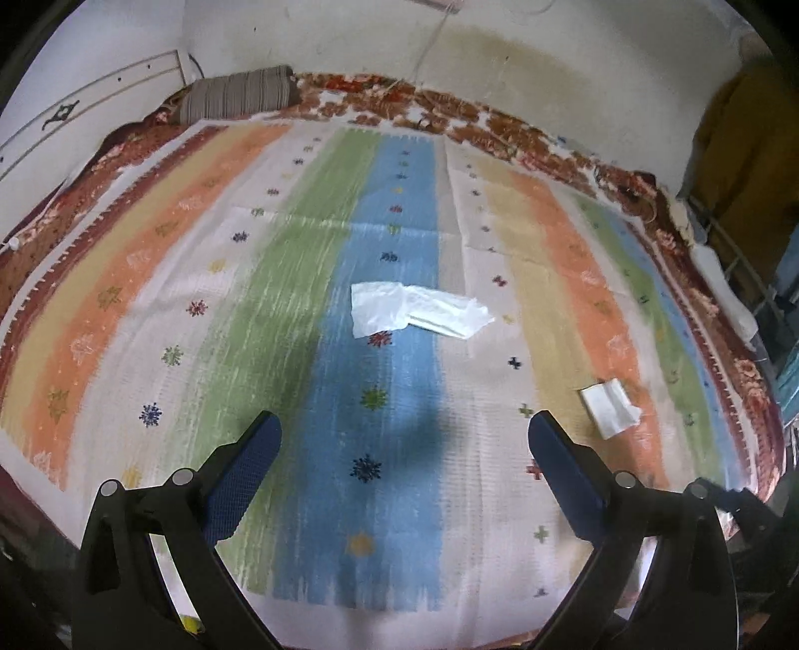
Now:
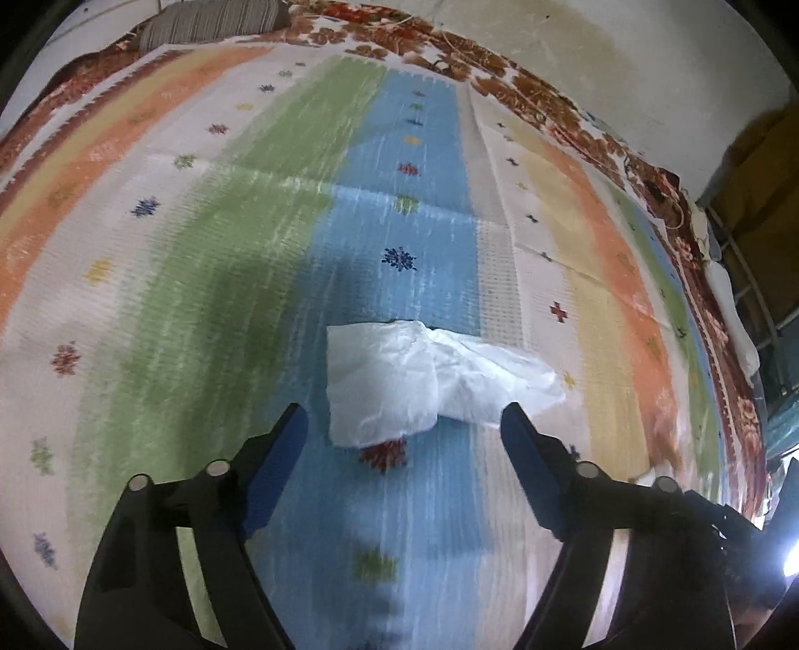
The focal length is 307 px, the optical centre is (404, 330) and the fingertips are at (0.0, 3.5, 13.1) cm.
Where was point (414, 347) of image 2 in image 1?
[394, 289]
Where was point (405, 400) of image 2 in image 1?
[389, 311]
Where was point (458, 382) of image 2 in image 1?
[418, 305]
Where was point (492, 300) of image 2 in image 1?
[446, 275]
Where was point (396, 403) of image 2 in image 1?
[384, 311]
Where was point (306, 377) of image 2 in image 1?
[341, 309]
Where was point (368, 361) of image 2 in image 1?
[371, 296]
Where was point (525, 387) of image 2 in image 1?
[465, 314]
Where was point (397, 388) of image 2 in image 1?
[385, 305]
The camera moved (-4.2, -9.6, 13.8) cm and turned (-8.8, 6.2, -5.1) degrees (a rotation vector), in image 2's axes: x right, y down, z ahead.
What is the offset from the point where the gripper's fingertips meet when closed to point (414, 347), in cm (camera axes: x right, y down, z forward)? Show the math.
In image 1: (394, 289)
Lens distortion: small
Without the rotation = (394, 289) rotated by (8.8, -6.2, 5.1) degrees = (366, 237)
Parallax in y = 237 − 347 = -110 px
Pixels from centre = 237 − 330 = -93 px
Depth = (focal length × move down − pixels from centre × move ahead) / parallax = (307 × (-9.6) − (-93) × 13.8) / (-110) = (-2947.2 − (-1283.4)) / (-110) = -1663.8 / (-110) = 15.1 cm
Right of the camera = (x − centre x) × depth / focal length = (414 − 404) × 15.1 / 307 = 0.5 cm
Down from the camera = (y − centre y) × depth / focal length = (347 − 330) × 15.1 / 307 = 0.8 cm
From the fingertips = (right, down, depth) − fingertips = (0.5, 0.8, 15.1) − (0.0, 3.5, 13.1) = (0.5, -2.7, 2.0) cm
Between the fingers? no
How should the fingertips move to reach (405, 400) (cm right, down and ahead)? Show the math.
In image 1: (389, 311)
Lens distortion: small
Without the rotation = (389, 311) rotated by (8.8, -6.2, 5.1) degrees = (359, 260)
Parallax in y = 260 − 400 = -140 px
Pixels from centre = 260 − 330 = -70 px
Depth = (focal length × move down − pixels from centre × move ahead) / parallax = (307 × (-9.6) − (-70) × 13.8) / (-140) = (-2947.2 − (-966)) / (-140) = -1981.2 / (-140) = 14.2 cm
Right of the camera = (x − centre x) × depth / focal length = (405 − 404) × 14.2 / 307 = 0.0 cm
Down from the camera = (y − centre y) × depth / focal length = (400 − 330) × 14.2 / 307 = 3.2 cm
From the fingertips = (right, down, depth) − fingertips = (0.0, 3.2, 14.2) − (0.0, 3.5, 13.1) = (0.0, -0.3, 1.1) cm
Between the fingers? maybe
